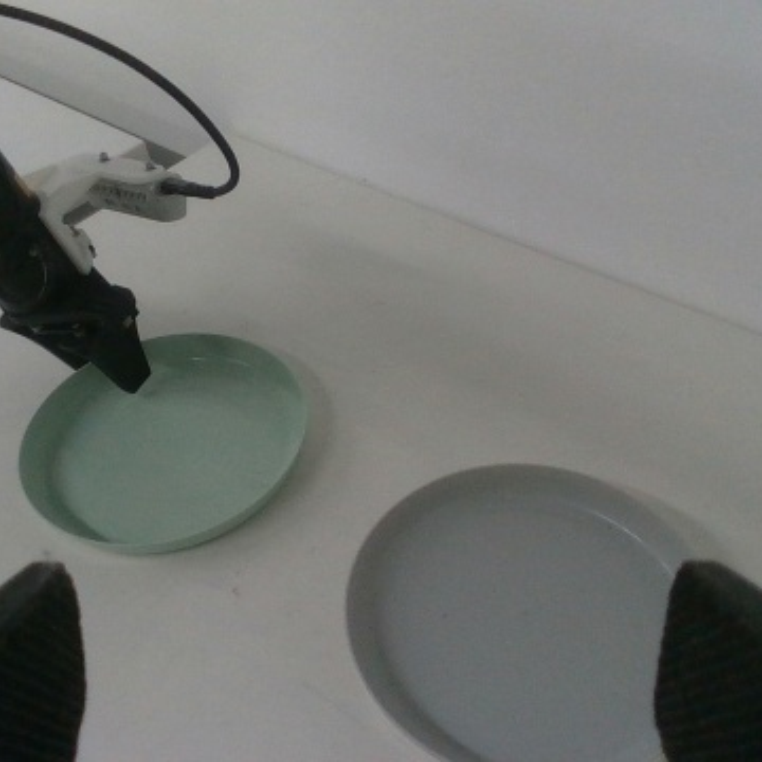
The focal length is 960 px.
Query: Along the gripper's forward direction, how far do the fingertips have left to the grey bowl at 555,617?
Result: 33.0 cm
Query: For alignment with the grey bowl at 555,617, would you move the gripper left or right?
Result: right
